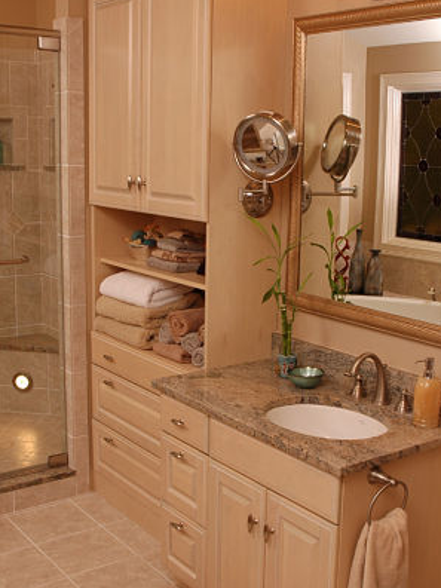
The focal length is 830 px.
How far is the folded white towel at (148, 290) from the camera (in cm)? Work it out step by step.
Edges: (103, 279), (176, 299)
Actual size ≈ 32.4 cm
Apparent size = √((176 − 103)² + (299 − 279)²) = 76 px
Depth = focal length × actual size ÷ apparent size = 830 × 32.4 ÷ 76 = 353.8 cm
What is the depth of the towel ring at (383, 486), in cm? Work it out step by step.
Edges: (371, 468), (371, 523)
Actual size ≈ 15.4 cm
Apparent size = 523 − 468 = 55 px
Depth = focal length × actual size ÷ apparent size = 830 × 15.4 ÷ 55 = 232.4 cm
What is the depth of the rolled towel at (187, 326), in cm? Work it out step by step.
Edges: (167, 320), (204, 320)
Actual size ≈ 15.0 cm
Apparent size = 204 − 167 = 37 px
Depth = focal length × actual size ÷ apparent size = 830 × 15.0 ÷ 37 = 336.5 cm
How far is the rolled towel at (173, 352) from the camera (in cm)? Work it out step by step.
Edges: (152, 348), (189, 356)
Actual size ≈ 15.1 cm
Apparent size = √((189 − 152)² + (356 − 348)²) = 38 px
Depth = focal length × actual size ÷ apparent size = 830 × 15.1 ÷ 38 = 329.8 cm
